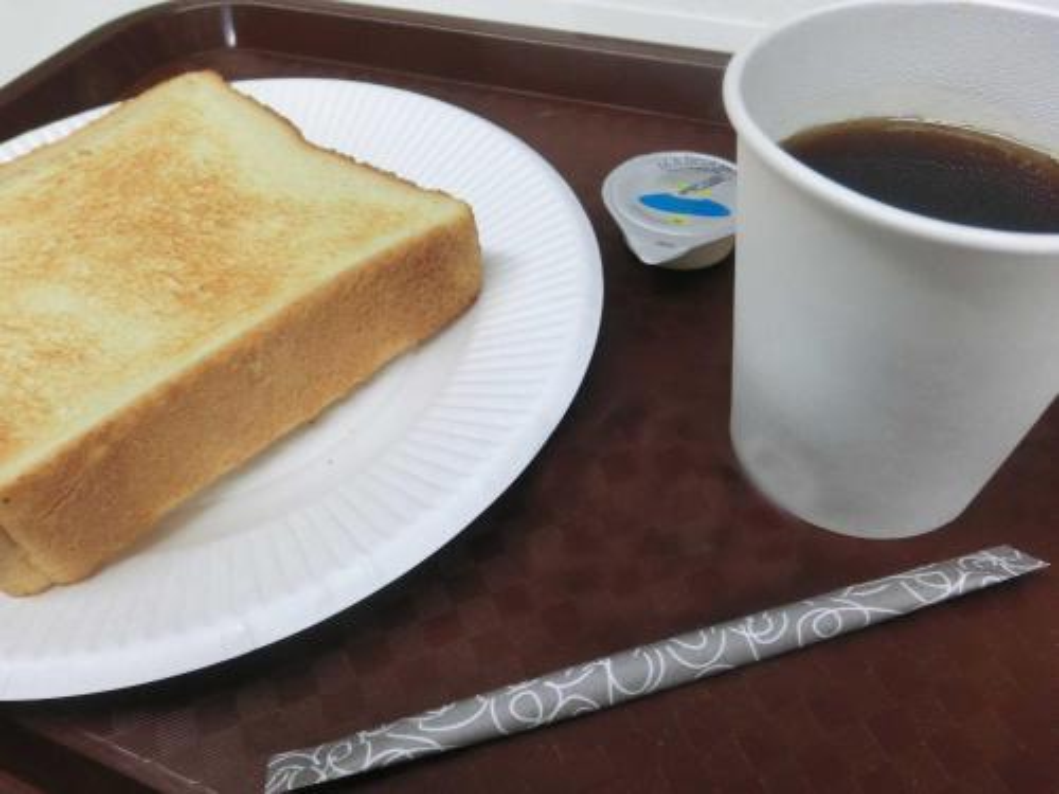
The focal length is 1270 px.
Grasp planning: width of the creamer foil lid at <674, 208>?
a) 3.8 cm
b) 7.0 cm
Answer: a)
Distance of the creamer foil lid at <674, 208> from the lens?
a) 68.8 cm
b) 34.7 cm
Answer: b)
